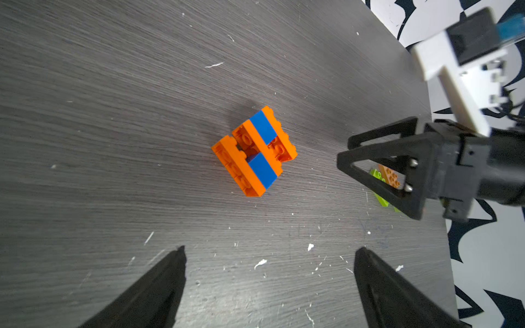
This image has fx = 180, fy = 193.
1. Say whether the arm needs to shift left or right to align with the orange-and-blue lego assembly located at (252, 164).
left
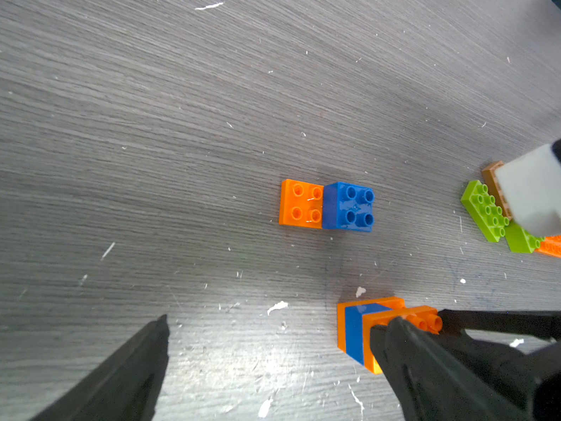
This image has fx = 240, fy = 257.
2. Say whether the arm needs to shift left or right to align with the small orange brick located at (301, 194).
right
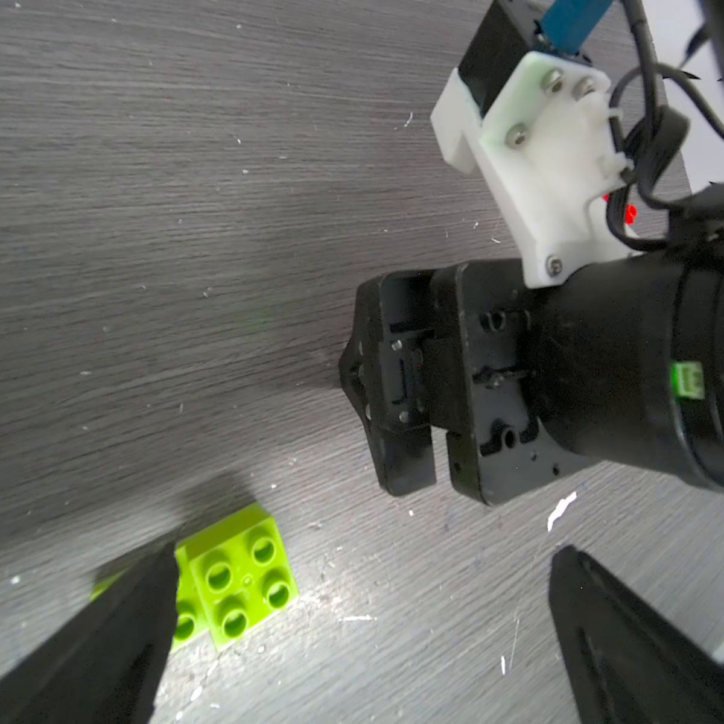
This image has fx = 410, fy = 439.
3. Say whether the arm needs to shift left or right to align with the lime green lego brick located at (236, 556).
left
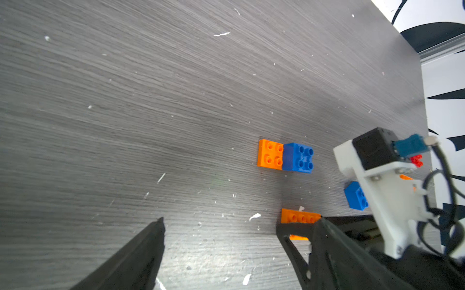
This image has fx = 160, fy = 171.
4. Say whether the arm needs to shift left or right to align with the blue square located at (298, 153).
right
